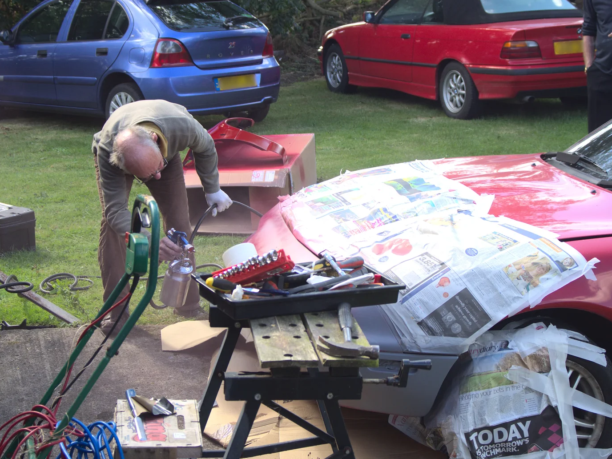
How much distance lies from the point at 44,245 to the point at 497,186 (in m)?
3.42

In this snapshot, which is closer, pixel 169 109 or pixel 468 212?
pixel 468 212

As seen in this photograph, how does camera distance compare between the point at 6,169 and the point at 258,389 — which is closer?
the point at 258,389

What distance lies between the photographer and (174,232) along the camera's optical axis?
2.84m

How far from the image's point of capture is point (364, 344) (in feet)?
6.02

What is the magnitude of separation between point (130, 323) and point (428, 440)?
1.30 m

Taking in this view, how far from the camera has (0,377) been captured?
3267 millimetres

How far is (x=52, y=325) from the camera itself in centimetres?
380

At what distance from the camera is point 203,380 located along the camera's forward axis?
10.5 ft

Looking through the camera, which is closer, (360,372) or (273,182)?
(360,372)

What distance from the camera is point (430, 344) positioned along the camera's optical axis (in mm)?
2246

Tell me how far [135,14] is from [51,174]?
203 centimetres

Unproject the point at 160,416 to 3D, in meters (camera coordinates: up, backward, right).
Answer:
(-0.63, -2.21, -0.49)

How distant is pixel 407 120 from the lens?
8.06 meters

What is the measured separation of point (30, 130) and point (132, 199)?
3.74 metres

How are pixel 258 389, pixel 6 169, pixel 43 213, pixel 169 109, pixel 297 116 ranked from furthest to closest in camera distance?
pixel 297 116, pixel 6 169, pixel 43 213, pixel 169 109, pixel 258 389

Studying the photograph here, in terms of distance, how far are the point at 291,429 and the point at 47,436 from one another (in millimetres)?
1044

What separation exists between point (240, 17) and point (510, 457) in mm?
6155

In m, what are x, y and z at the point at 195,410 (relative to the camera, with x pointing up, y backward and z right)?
(-0.63, -2.26, -0.38)

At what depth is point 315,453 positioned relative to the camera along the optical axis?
2615 millimetres

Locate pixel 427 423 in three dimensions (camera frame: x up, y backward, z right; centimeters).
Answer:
(-73, -245, 46)

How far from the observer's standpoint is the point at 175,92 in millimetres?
6776

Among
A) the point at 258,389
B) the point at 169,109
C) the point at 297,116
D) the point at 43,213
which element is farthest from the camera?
the point at 297,116
